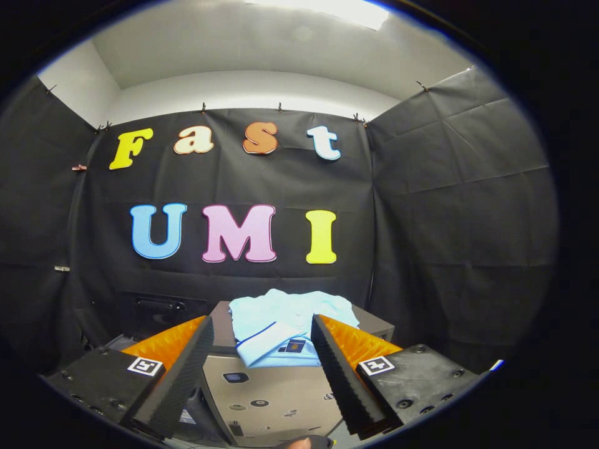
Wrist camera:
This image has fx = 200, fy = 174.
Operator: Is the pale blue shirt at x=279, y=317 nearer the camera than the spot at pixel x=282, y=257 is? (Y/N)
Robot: Y.
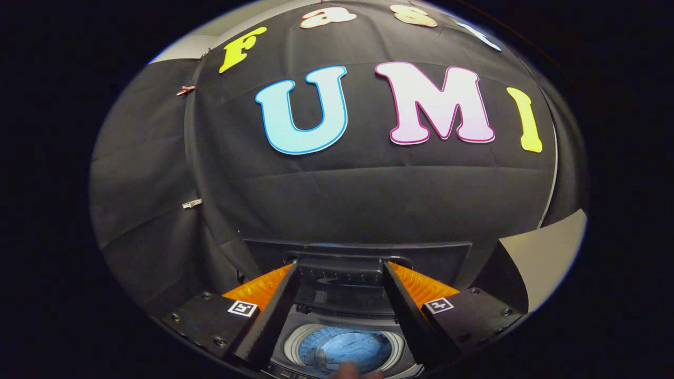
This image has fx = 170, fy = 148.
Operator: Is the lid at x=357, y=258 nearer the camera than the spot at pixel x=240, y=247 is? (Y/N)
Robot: Y.
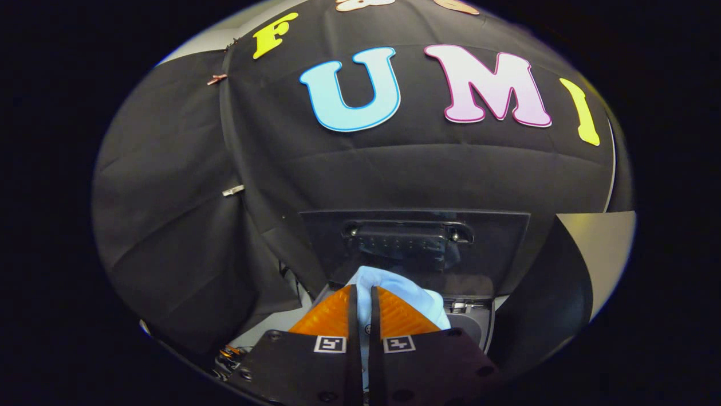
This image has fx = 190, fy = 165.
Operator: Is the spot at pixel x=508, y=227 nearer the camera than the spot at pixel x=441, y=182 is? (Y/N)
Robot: Y.
